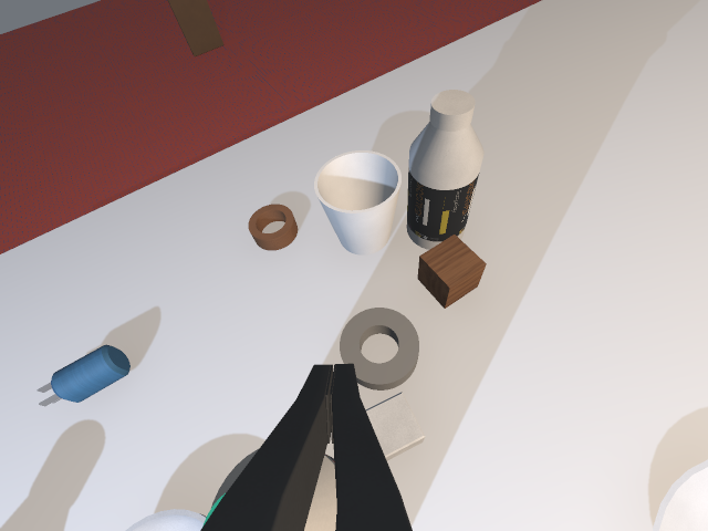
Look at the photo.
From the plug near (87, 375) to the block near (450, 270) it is 30 centimeters.
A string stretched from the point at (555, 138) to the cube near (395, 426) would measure 38 centimeters.
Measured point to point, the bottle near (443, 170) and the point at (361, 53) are 236 centimeters apart.
